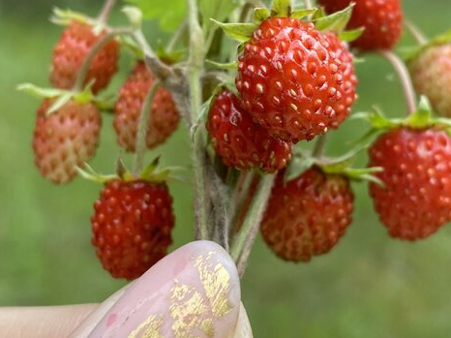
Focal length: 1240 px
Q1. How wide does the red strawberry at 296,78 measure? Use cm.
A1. Around 1.1 centimeters, I'd say.

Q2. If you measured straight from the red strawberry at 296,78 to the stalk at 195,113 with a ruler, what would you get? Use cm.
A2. They're about 1.3 centimeters apart.

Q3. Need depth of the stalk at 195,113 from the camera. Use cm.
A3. It's about 11.7 centimeters away.

